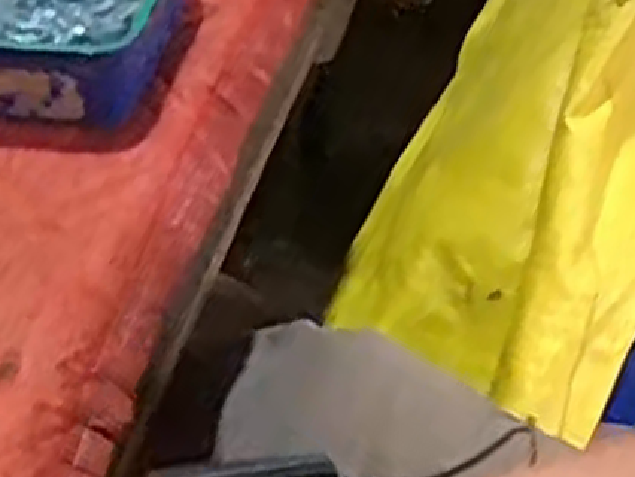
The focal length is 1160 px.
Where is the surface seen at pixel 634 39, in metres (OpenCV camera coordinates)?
(0.221, -0.139, 0.818)

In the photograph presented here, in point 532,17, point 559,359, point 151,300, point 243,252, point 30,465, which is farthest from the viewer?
point 243,252

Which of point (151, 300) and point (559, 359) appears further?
point (559, 359)

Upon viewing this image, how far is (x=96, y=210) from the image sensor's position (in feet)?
1.87

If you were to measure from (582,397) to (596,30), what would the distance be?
26.7cm

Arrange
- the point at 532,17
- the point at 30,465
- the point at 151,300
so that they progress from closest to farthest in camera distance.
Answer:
the point at 30,465 → the point at 151,300 → the point at 532,17

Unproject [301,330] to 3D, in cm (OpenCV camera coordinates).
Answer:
(-0.9, 5.5, 69.6)

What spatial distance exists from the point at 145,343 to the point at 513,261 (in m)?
0.40

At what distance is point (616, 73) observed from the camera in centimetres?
81.6

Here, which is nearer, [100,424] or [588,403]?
[100,424]

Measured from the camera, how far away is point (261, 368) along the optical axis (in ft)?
2.30

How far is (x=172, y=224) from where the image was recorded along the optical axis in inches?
23.59

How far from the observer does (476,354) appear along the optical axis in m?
0.94

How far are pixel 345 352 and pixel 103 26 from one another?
230 mm

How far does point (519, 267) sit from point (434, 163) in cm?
14.8

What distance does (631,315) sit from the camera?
0.87 m

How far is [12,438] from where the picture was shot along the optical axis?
0.51 meters

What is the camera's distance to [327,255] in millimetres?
1209

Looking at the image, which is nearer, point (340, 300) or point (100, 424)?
point (100, 424)

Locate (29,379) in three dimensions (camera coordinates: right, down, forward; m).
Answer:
(-0.129, 0.063, 0.519)

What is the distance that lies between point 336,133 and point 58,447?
65.5cm

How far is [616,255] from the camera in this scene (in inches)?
33.28

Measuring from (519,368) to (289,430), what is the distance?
0.23 metres
